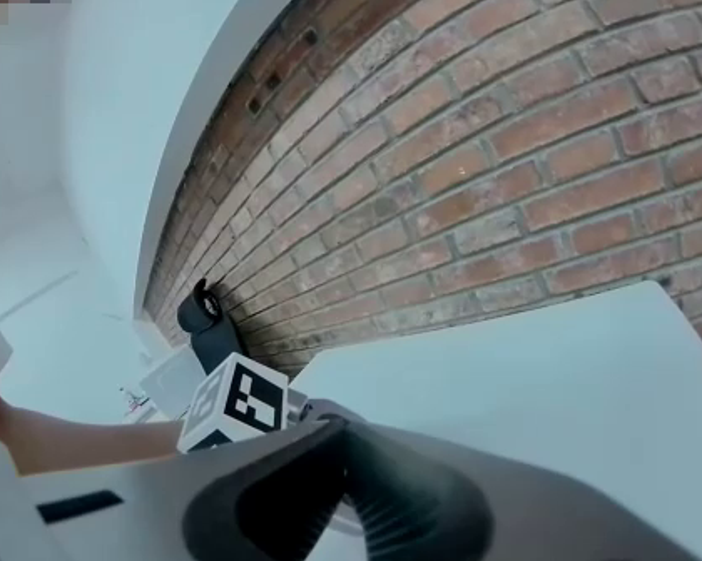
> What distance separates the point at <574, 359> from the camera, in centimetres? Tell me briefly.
In camera coordinates, the point at <574, 359> has a depth of 24.7 centimetres.
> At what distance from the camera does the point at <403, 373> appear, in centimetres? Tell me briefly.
The z-distance from the camera to the point at <403, 373> is 44.7 centimetres.
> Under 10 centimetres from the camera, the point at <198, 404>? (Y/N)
N
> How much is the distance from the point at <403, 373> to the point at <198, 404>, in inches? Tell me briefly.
The straight-line distance between the point at <403, 373> and the point at <198, 404> is 14.2 inches.
